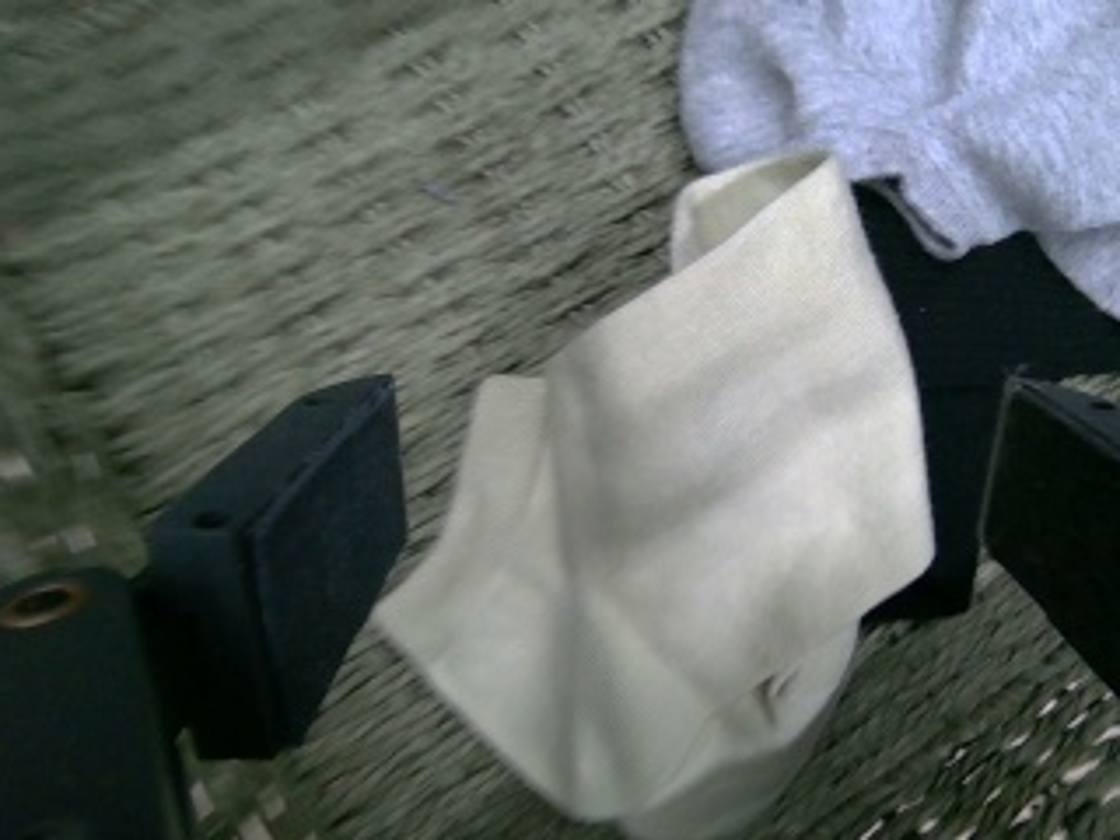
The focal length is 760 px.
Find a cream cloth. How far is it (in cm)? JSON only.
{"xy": [708, 526], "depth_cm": 14.7}
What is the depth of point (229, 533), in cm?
6.7
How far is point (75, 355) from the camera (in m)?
0.170
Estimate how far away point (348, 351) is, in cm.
17.7
